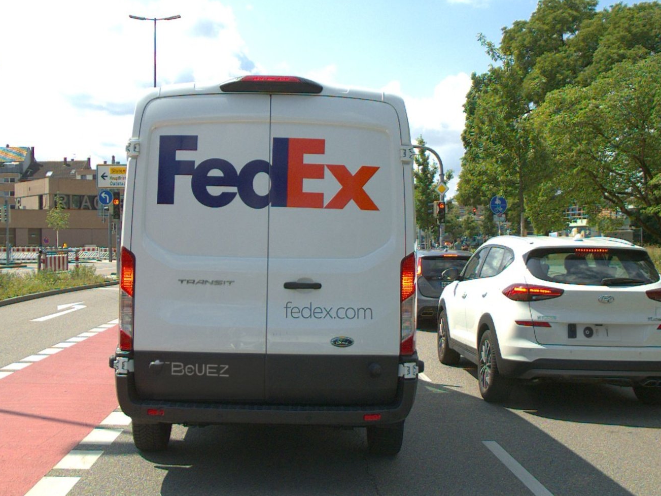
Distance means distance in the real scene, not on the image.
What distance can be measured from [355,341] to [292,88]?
1.57 metres

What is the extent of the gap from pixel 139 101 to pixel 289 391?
1.99 meters

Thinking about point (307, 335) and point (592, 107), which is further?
point (592, 107)

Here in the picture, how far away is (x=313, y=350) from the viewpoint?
5.10 meters

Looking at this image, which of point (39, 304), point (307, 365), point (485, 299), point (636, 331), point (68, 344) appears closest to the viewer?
point (307, 365)

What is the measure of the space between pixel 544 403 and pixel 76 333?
330 inches

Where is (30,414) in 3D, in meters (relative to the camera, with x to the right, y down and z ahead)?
(-2.71, 1.43, 7.28)

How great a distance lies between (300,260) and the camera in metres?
5.20

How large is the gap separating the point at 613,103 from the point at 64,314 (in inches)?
854

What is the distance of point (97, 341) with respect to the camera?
12.6 meters

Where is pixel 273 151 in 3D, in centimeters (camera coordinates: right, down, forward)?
(-36, -58, 519)

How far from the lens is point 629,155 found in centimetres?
3079

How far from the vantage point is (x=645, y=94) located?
33901 mm

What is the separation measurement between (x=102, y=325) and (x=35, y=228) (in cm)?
6700

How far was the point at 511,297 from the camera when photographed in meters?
8.03

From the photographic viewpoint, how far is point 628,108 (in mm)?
31652

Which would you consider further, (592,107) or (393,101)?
(592,107)

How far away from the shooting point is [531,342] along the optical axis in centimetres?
775

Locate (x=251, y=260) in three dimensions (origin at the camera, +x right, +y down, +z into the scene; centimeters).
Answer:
(-50, 7, 517)

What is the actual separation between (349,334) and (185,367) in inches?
41.7

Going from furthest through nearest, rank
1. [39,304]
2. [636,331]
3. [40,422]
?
[39,304]
[636,331]
[40,422]

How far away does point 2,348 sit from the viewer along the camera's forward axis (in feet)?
37.9

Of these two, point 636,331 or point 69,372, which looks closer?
point 636,331
